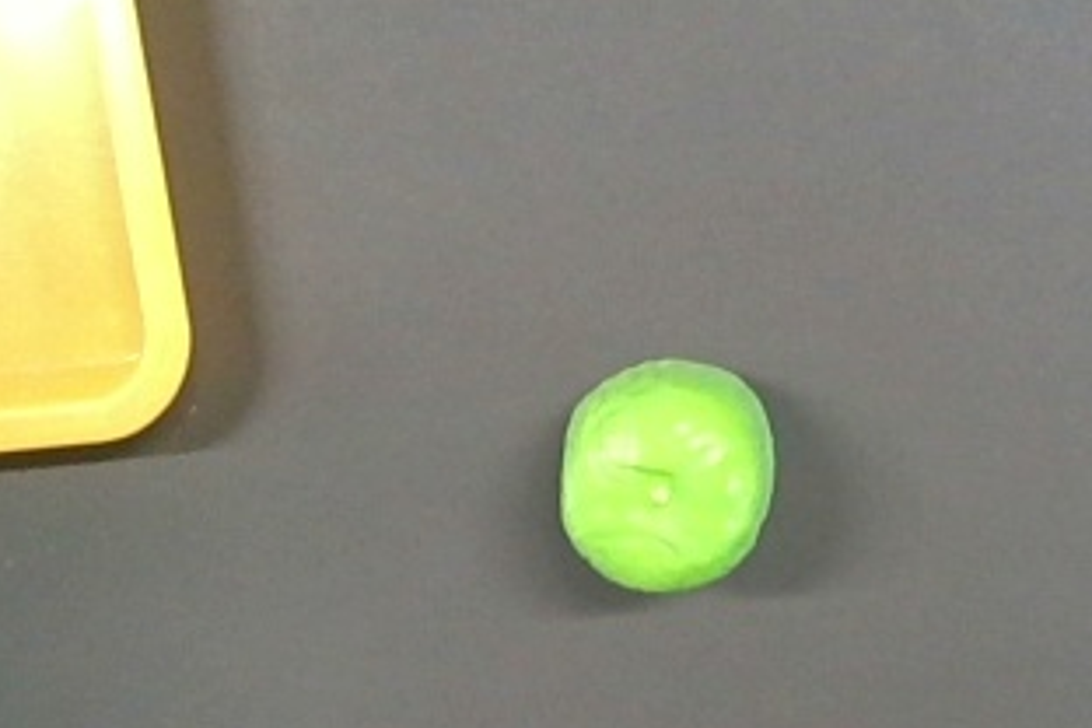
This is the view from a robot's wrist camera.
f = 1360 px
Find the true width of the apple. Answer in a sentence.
The apple is approximately 6.7 cm in width.

